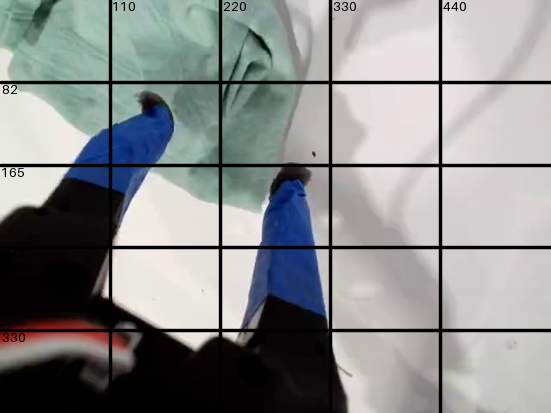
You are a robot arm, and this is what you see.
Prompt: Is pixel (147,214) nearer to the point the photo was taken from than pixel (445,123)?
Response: No

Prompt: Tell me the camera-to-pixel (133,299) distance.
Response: 34.8 cm

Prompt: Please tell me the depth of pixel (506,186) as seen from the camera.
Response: 20.0 cm

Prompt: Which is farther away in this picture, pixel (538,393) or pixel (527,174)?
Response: Pixel (538,393)

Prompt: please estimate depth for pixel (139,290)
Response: 34.1 cm

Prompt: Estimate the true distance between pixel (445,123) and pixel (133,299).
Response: 27.2 cm

